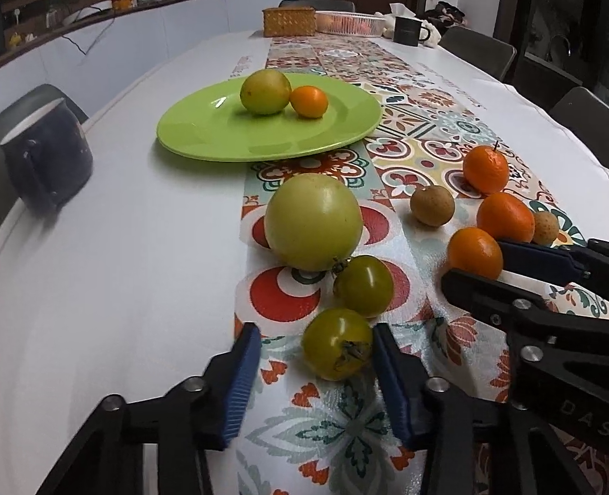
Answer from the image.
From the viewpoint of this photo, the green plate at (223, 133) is 24.8 centimetres away.
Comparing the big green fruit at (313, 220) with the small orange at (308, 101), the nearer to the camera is the big green fruit.
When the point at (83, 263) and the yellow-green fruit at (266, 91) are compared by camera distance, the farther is the yellow-green fruit at (266, 91).
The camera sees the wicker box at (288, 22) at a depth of 68.0 centimetres.
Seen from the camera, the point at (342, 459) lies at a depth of 9.2 centimetres.
